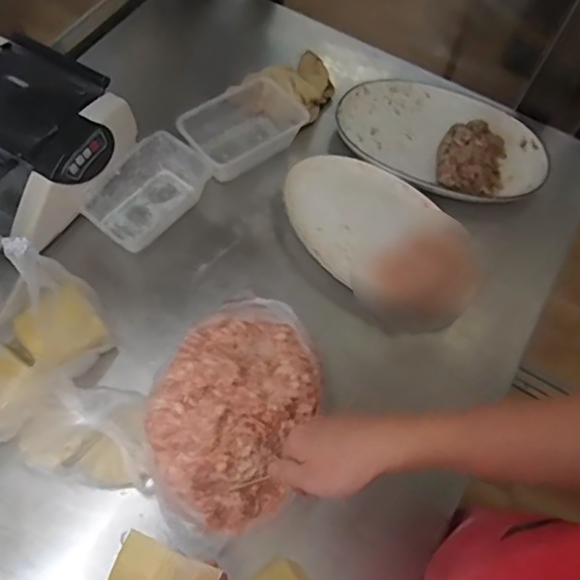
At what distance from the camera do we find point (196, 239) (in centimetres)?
79.2

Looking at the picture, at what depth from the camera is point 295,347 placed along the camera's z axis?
65.2 centimetres

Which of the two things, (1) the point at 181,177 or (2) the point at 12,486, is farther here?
(1) the point at 181,177

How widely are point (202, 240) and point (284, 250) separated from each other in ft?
0.368

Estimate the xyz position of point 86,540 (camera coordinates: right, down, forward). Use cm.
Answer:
(-21.3, 26.3, 61.2)

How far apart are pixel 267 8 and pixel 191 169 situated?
431 millimetres

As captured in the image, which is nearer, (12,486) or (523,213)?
(12,486)

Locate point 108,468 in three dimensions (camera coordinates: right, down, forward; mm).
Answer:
(-194, 192, 625)

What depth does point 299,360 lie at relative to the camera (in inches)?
25.19

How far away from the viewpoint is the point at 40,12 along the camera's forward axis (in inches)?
84.87

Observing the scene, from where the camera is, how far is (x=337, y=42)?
0.982 meters

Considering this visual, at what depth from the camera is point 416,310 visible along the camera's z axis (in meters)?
0.755

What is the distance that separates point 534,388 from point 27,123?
142.1 centimetres

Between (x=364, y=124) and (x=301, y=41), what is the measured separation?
233mm

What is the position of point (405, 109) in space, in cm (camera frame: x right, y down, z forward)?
(17.8, -28.0, 91.7)

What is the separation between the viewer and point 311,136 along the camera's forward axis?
88.6 centimetres

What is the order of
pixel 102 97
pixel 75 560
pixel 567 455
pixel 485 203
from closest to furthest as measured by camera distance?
pixel 567 455 → pixel 75 560 → pixel 102 97 → pixel 485 203

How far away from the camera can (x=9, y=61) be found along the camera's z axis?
729 mm

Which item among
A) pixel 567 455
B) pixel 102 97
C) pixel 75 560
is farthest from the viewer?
pixel 102 97

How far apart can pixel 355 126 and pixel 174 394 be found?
51.1 cm

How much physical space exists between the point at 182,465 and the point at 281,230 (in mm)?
342

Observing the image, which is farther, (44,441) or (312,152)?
(312,152)

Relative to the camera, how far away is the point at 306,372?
62.8 centimetres
